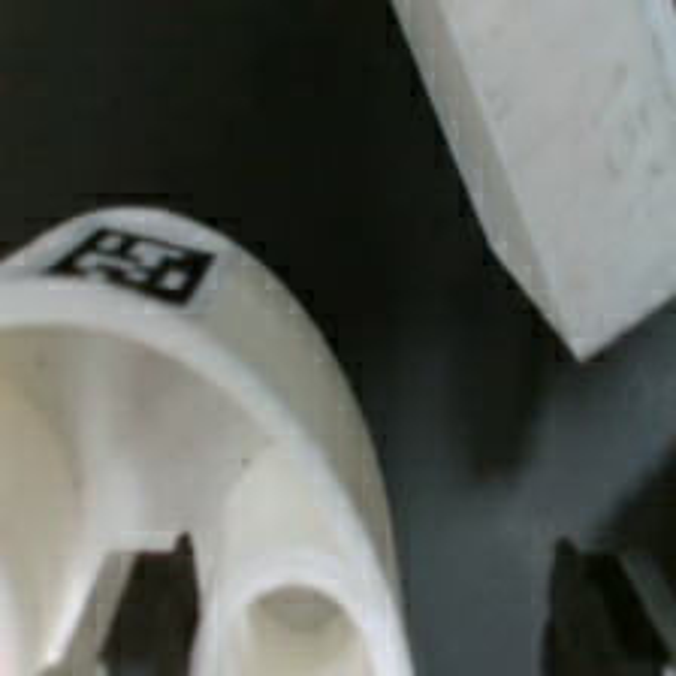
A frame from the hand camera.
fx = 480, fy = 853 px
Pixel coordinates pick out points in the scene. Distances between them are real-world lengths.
Operator: I want to know how far the point at (264, 224) is from the point at (137, 538).
Robot: ~43mm.
Operator: If I'm looking through this camera, how far away is the point at (137, 538)?
Robot: ~94mm.
Operator: Find the real distance, not the image one, between the point at (164, 405) and the point at (375, 333).
Robot: ~41mm.
Operator: How far into the scene is the point at (164, 405), counting from the camera?
Robot: ~90mm.
